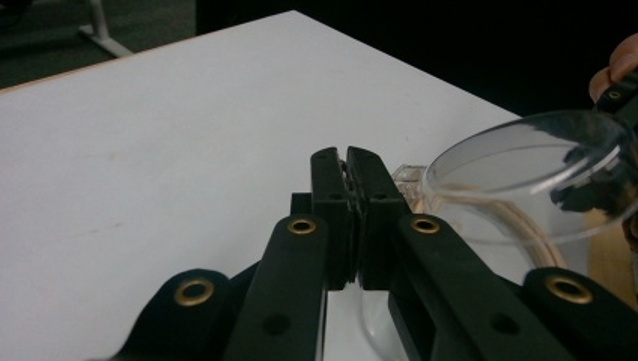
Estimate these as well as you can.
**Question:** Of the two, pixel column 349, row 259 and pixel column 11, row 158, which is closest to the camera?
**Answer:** pixel column 349, row 259

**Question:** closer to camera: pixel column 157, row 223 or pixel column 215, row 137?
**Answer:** pixel column 157, row 223

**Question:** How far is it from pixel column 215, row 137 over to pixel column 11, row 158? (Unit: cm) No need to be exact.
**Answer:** about 15cm

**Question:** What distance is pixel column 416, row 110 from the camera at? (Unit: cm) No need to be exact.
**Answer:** about 43cm

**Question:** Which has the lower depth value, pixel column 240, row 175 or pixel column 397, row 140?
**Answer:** pixel column 240, row 175

